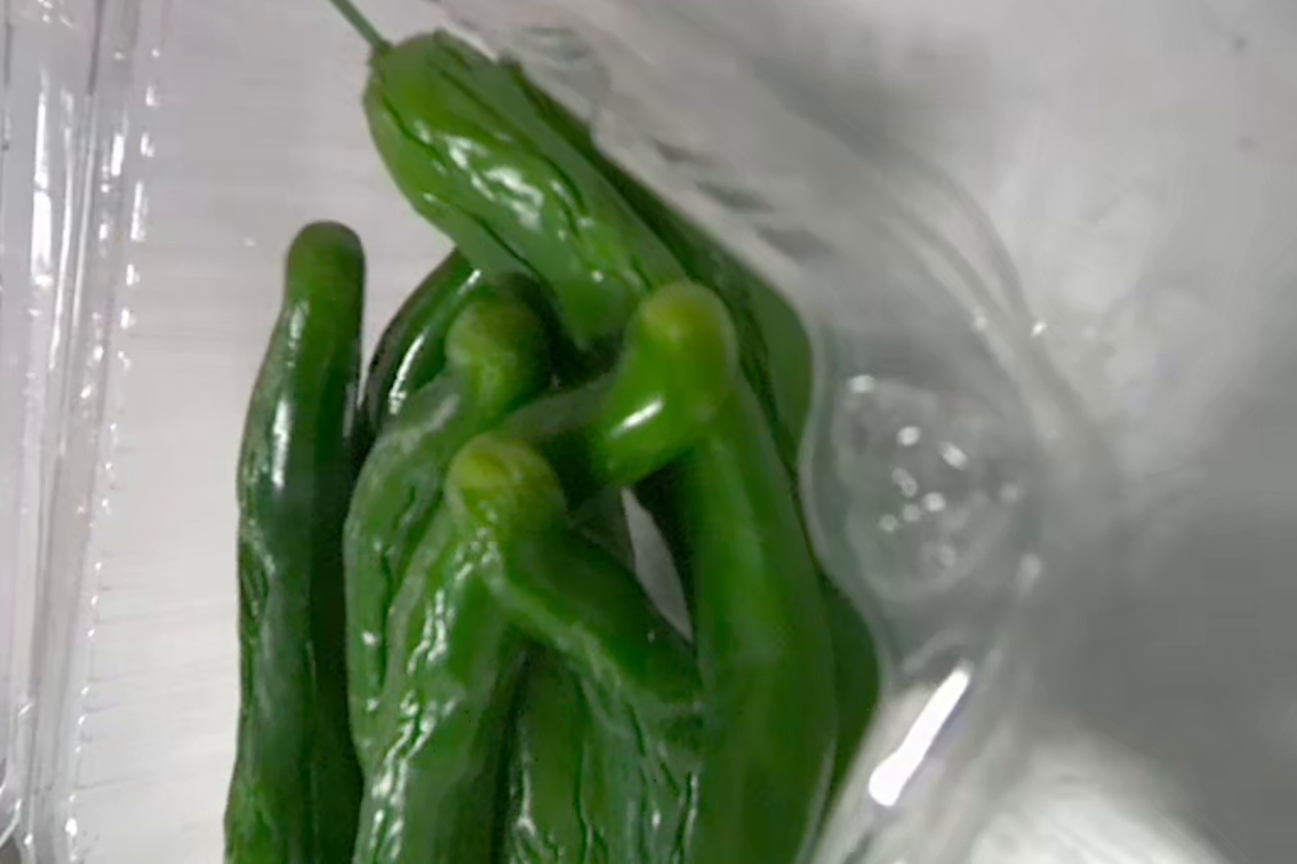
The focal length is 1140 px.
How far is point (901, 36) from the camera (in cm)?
12.2
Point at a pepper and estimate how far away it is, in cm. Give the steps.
Position in the image: (430, 782)
Opposite edges: (369, 746), (499, 768)
Span in the image = √((499 - 369)² + (768 - 746)²) = 132 px
Real span ≈ 1.3 cm
Distance = focal length · real span / span in the image = 1140 · 1.3 / 132 = 11.2 cm
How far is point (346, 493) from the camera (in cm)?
12.4
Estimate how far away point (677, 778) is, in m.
0.103
